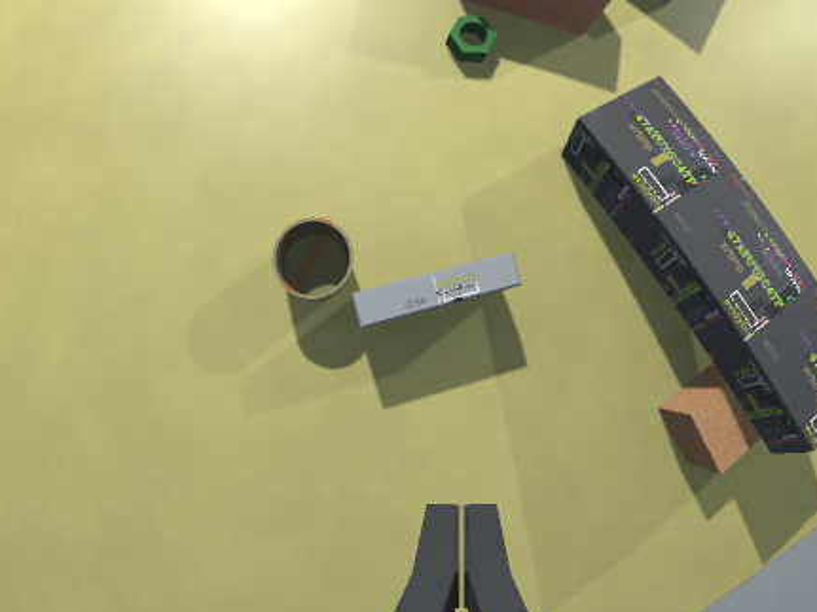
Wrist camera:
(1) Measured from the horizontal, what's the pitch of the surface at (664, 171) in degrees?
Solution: 13
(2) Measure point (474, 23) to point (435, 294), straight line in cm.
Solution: 13.0
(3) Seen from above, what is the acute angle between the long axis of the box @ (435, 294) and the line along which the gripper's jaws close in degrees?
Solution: 16
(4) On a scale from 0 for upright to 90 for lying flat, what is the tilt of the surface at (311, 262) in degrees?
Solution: 90
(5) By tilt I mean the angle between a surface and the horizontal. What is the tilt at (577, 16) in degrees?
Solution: 90
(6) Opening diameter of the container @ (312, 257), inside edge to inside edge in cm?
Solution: 2.8
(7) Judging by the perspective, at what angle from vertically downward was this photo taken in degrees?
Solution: 7
